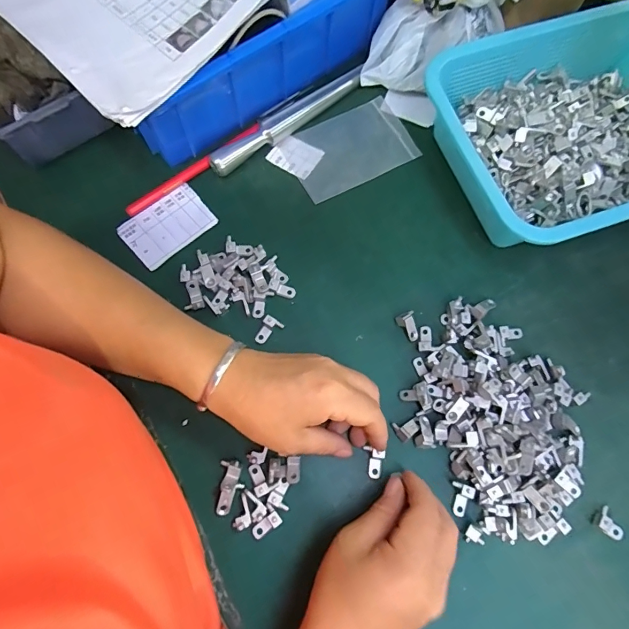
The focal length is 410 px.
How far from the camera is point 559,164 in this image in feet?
1.059

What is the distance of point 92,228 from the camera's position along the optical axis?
0.370 metres

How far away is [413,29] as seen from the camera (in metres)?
0.384

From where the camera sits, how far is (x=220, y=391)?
265 millimetres

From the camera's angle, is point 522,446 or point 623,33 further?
point 623,33

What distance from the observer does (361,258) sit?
375 millimetres

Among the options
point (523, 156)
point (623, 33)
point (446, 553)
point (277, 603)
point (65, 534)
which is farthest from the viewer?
point (623, 33)

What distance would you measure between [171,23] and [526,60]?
1.038 ft

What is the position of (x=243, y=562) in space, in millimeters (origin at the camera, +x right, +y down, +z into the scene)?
(-52, 180, 297)

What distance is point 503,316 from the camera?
1.181 ft

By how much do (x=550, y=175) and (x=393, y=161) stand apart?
0.141m

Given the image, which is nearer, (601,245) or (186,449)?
(186,449)

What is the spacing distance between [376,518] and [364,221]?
25.1 cm

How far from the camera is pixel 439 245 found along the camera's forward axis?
1.237 feet

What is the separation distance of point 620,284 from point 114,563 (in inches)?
17.56

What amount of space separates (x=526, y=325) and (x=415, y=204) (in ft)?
0.490

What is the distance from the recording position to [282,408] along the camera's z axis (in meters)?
0.259

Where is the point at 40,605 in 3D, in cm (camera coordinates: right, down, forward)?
(-10.2, 10.9, 15.2)

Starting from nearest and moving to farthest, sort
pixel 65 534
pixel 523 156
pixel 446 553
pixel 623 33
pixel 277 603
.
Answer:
pixel 65 534 → pixel 446 553 → pixel 277 603 → pixel 523 156 → pixel 623 33

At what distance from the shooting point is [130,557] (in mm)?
196

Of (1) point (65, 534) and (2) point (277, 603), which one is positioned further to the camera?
(2) point (277, 603)

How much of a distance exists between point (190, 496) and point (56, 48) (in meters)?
0.366

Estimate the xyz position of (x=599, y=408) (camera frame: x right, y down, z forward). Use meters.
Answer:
(0.237, 0.078, 0.339)
